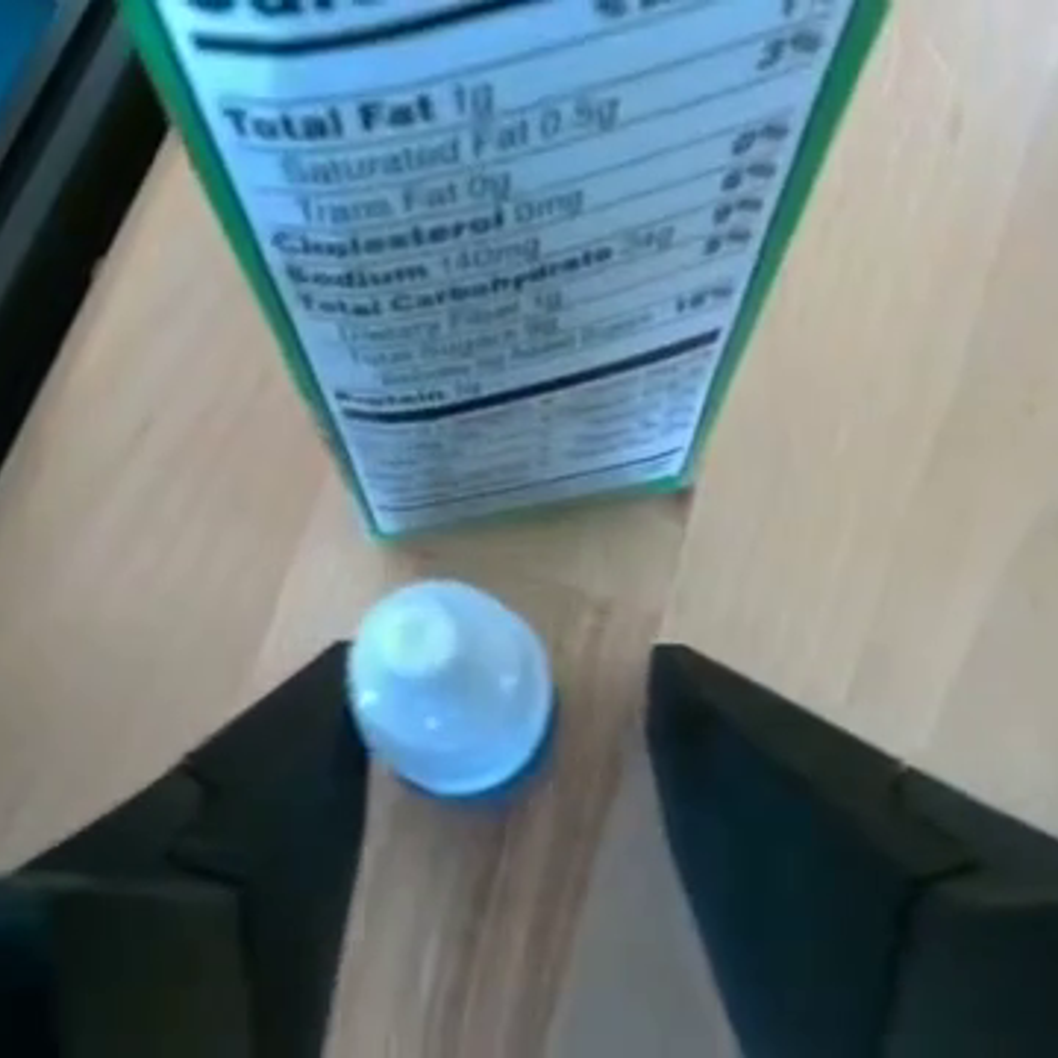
Prompt: Find the true width of the small white-capped dropper bottle. Answer in centimetres. Number only.
Response: 1.9

